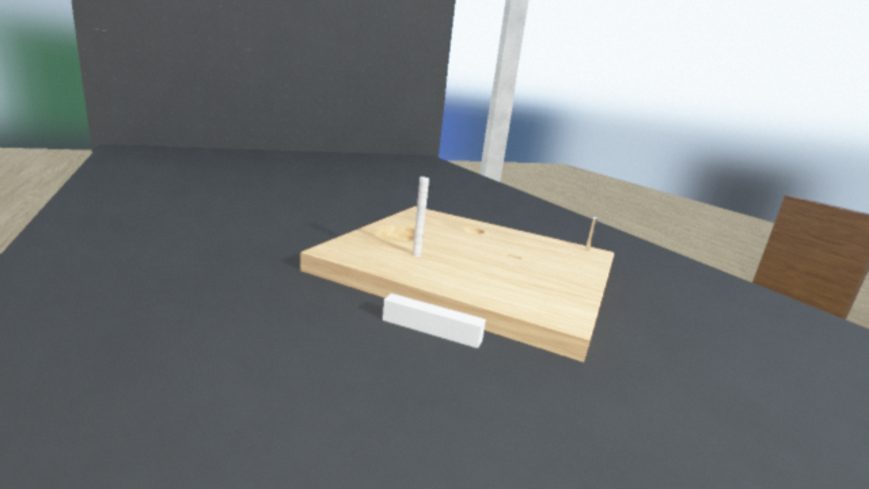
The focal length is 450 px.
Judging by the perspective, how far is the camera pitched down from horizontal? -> approximately 19 deg
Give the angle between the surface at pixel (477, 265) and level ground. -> approximately 0 deg
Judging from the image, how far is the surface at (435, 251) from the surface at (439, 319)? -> approximately 10.9 centimeters
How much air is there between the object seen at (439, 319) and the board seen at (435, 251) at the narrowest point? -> approximately 1.4 centimeters
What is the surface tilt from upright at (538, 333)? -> approximately 1 deg
